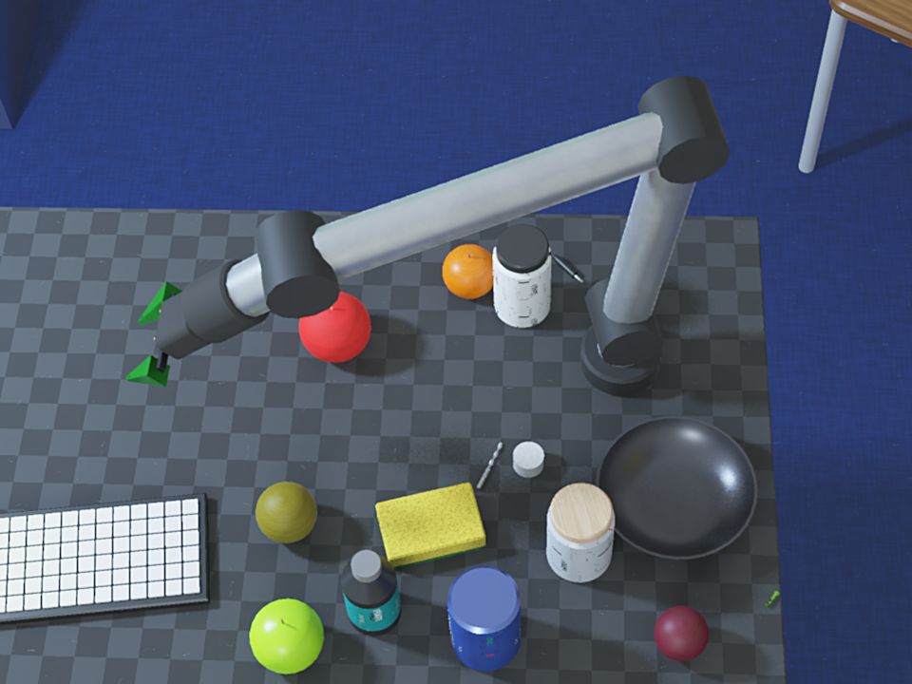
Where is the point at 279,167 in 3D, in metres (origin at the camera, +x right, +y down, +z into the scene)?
(-0.335, -0.332, 3.323)

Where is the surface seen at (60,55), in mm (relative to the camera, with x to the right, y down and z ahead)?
(-791, -573, 3492)

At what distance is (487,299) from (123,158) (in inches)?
57.80

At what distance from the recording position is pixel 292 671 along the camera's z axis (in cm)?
180.7

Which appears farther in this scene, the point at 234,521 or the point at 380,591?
the point at 234,521

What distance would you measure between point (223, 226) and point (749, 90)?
1.538 metres

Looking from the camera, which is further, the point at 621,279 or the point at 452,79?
the point at 452,79

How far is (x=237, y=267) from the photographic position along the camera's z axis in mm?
1678

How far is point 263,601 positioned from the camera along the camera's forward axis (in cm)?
188.5

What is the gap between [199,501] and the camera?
1936mm

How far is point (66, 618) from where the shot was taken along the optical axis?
1882mm

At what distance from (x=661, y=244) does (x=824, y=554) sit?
48.38 inches

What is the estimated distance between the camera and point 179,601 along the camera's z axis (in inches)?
73.77

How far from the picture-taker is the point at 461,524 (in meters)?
1.893

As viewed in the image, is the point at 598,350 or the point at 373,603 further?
the point at 598,350

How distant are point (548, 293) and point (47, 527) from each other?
24.55 inches

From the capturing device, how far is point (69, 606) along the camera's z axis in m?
1.875
